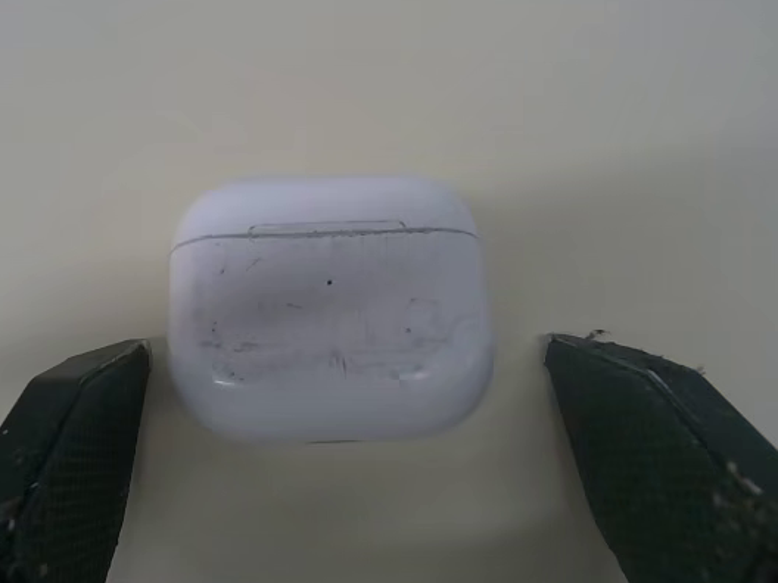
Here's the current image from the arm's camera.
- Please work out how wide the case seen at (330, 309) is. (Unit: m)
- 0.05 meters, roughly.
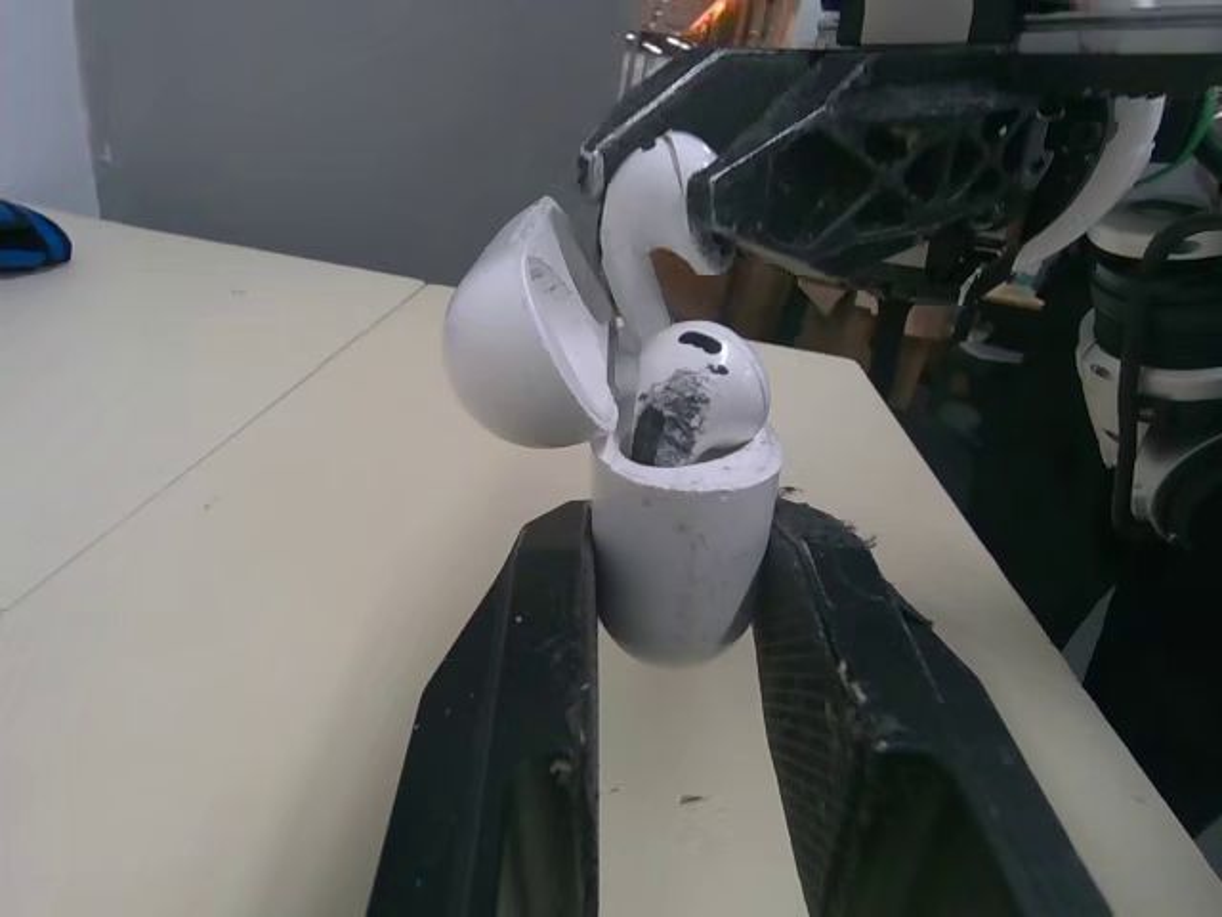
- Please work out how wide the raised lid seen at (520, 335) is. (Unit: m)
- 0.02 meters, roughly.
